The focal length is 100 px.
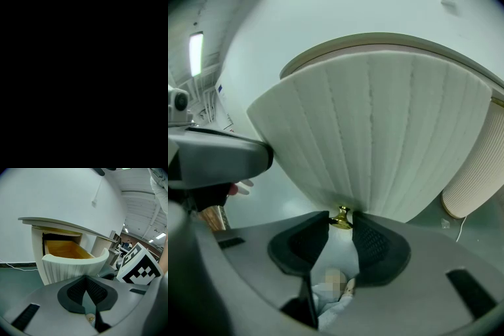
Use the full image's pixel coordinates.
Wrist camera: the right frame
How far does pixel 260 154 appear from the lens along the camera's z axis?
6.9 centimetres

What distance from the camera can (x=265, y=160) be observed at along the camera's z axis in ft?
0.24

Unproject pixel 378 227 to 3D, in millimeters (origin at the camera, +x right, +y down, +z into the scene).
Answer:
(35, 50, 70)

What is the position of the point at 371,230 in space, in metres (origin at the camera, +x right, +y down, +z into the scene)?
(0.030, 0.055, 0.076)

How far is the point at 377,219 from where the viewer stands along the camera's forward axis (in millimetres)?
86

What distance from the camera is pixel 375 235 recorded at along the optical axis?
2.76 inches

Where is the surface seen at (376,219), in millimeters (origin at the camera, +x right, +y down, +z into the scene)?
(39, 51, 87)

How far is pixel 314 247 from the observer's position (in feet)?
0.31

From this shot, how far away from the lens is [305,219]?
8.8cm

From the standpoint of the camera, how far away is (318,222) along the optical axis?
0.09m

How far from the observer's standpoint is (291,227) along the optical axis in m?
0.07

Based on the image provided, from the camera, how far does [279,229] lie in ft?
0.21
